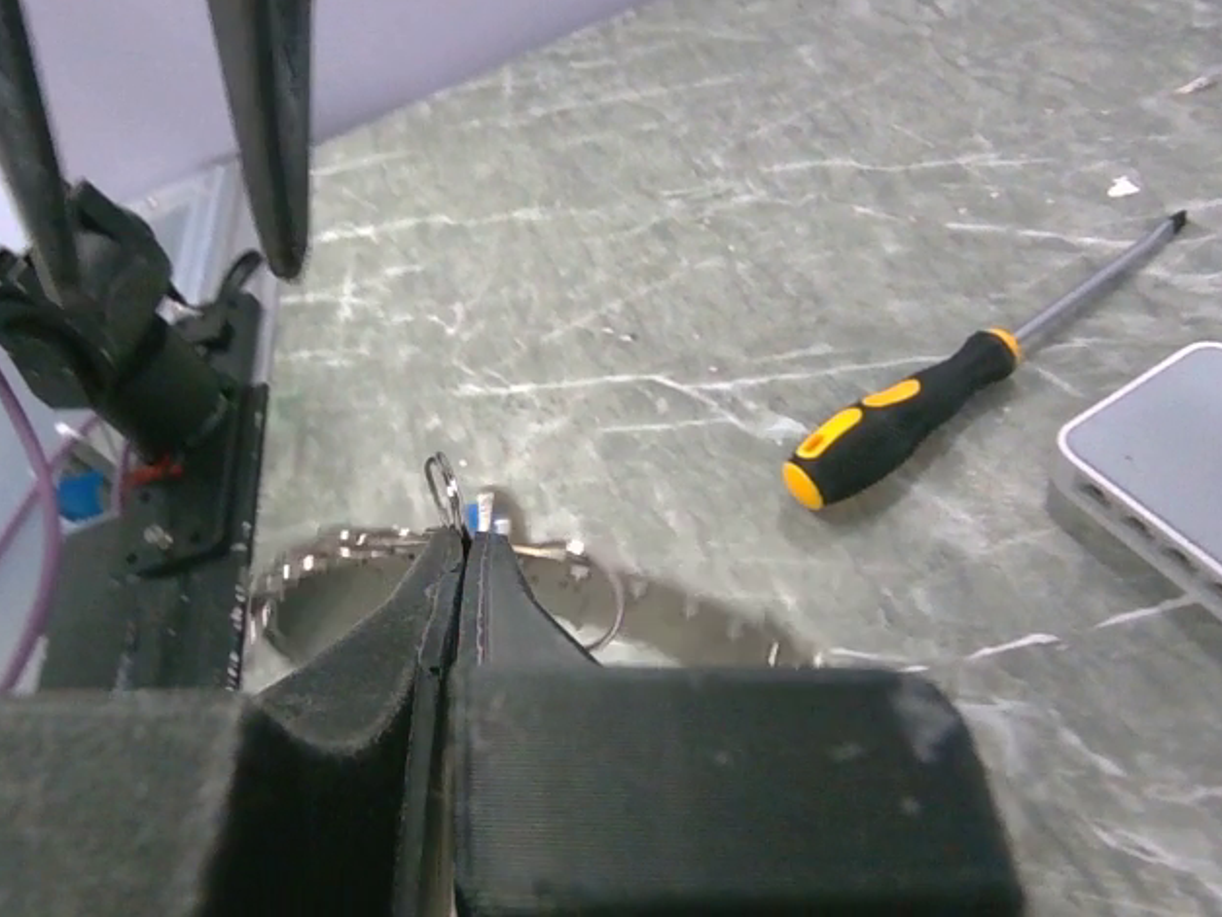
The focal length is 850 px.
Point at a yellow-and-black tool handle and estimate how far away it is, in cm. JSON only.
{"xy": [861, 444], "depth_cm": 30.9}
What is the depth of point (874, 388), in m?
0.352
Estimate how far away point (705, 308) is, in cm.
41.2
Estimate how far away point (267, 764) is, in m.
0.037
